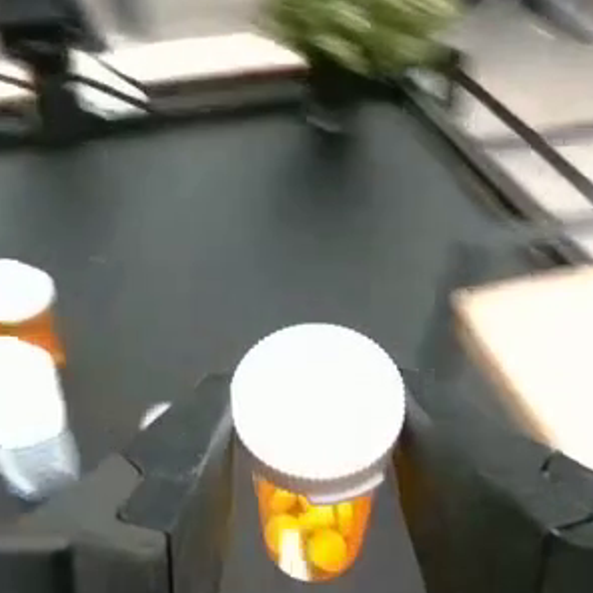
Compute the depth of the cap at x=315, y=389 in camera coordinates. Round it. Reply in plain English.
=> The cap at x=315, y=389 appears at a camera distance of 4 inches.
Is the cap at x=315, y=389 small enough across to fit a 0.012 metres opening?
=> no
